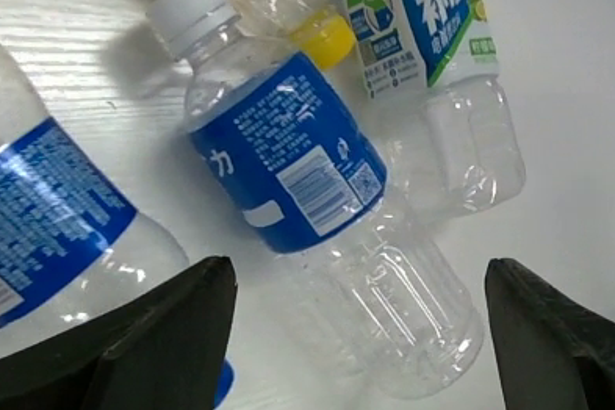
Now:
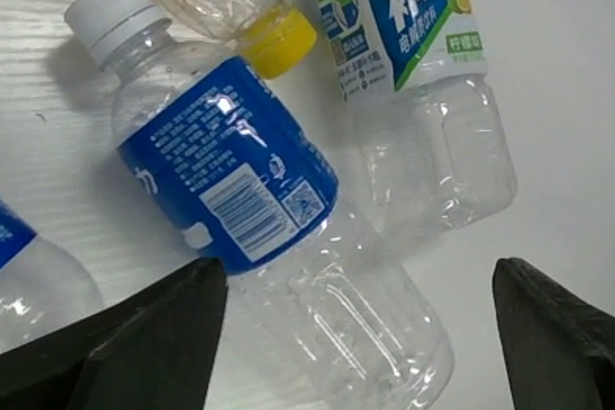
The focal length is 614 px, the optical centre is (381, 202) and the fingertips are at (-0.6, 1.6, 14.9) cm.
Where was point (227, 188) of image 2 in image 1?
[302, 168]
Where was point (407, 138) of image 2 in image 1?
[436, 130]
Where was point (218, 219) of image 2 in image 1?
[291, 197]
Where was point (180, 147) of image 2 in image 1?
[262, 130]
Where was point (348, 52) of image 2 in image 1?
[378, 53]
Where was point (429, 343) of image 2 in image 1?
[463, 314]
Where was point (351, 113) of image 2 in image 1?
[377, 109]
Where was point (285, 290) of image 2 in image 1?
[347, 262]
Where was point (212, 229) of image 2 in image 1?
[284, 206]
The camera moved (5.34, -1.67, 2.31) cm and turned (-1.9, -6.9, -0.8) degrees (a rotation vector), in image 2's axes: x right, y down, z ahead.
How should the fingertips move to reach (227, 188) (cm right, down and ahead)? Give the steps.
In image 1: (302, 168)
Lens distortion: small
Corrected for the turn = (302, 168) rotated by (1.9, 6.9, 0.8) degrees = (377, 147)
Parallax in x = 377 − 227 = 150 px
Pixels from centre = 377 − 381 = -4 px
Depth = (focal length × move right − pixels from centre × move ahead) ÷ parallax = (614 × 5.34 − (-4) × 2.31) ÷ 150 = (3278.76 − (-9.24)) ÷ 150 = 3288 ÷ 150 = 21.9 cm
Right of the camera = (x − centre x) × depth ÷ focal length = (227 − 381) × 21.9 ÷ 614 = -5.5 cm
Down from the camera = (y − centre y) × depth ÷ focal length = (188 − 202) × 21.9 ÷ 614 = -0.5 cm
Offset = (right, down, depth) − fingertips = (-5.5, -0.5, 21.9) − (-0.6, 1.6, 14.9) = (-4.9, -2.1, 7.0) cm
Between the fingers? no
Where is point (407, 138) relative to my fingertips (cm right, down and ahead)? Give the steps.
In image 1: (436, 130)
Lens distortion: small
Corrected for the turn = (436, 130) rotated by (1.9, 6.9, 0.8) degrees = (513, 109)
Parallax in x = 513 − 407 = 106 px
Pixels from centre = 513 − 381 = 132 px
Depth = (focal length × move right − pixels from centre × move ahead) ÷ parallax = (614 × 5.34 − 132 × 2.31) ÷ 106 = (3278.76 − 304.92) ÷ 106 = 2973.84 ÷ 106 = 28.1 cm
Right of the camera = (x − centre x) × depth ÷ focal length = (407 − 381) × 28.1 ÷ 614 = 1.2 cm
Down from the camera = (y − centre y) × depth ÷ focal length = (138 − 202) × 28.1 ÷ 614 = -2.9 cm
Offset = (right, down, depth) − fingertips = (1.2, -2.9, 28.1) − (-0.6, 1.6, 14.9) = (1.8, -4.5, 13.2) cm
Between the fingers? no
